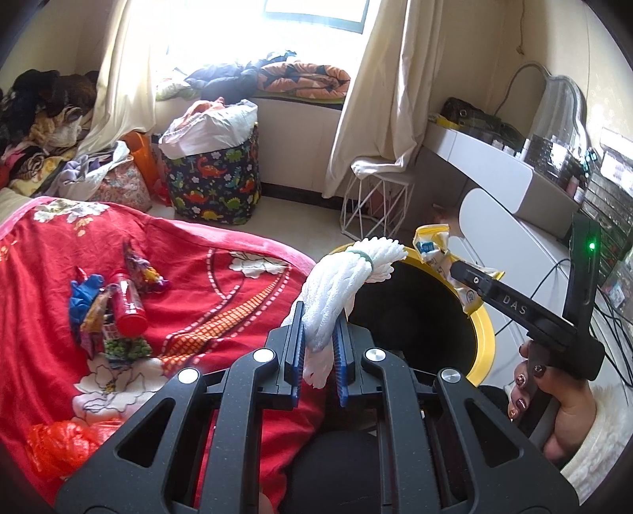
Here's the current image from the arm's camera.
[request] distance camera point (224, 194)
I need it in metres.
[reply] 1.112 metres
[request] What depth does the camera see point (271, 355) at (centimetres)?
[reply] 7.8 centimetres
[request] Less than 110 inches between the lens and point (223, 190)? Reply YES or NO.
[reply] YES
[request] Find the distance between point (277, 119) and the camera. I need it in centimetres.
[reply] 126.2 centimetres
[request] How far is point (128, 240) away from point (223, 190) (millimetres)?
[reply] 878 millimetres
